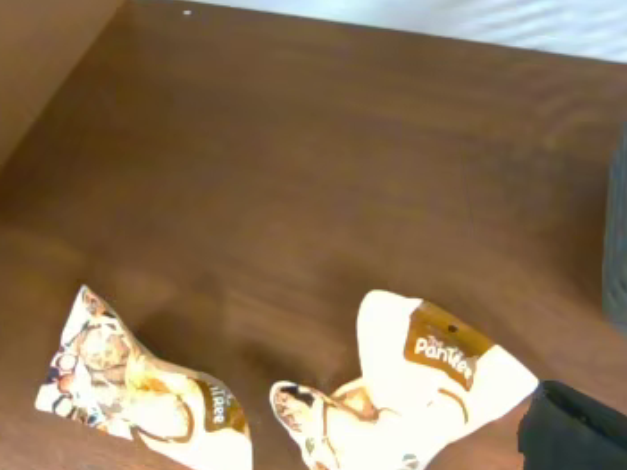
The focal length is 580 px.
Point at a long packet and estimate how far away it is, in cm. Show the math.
Pixel: (142, 399)
Edges: (60, 347), (247, 427)
Span in pixels = √((247 - 60)² + (427 - 347)²) = 203 px
Real span ≈ 18.0 cm
Distance from the camera = focal length × real span / span in pixels = 580 × 18.0 / 203 = 51.4 cm
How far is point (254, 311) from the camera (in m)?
0.566
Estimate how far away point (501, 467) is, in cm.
45.9
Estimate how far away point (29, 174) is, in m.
0.716
